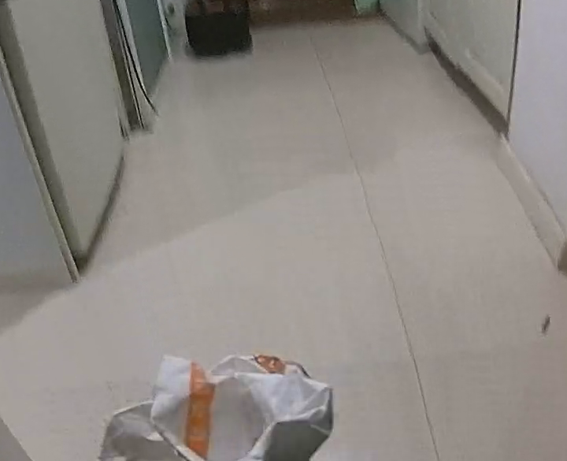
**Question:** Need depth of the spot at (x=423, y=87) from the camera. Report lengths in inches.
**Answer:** roughly 78.2 in

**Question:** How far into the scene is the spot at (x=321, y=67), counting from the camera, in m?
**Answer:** roughly 2.195 m

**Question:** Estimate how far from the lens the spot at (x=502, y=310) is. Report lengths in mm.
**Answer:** roughly 1091 mm

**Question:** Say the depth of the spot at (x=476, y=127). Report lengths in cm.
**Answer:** roughly 172.4 cm

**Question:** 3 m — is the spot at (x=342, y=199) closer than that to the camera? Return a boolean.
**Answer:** true

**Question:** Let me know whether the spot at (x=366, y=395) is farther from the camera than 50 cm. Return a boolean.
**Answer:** true

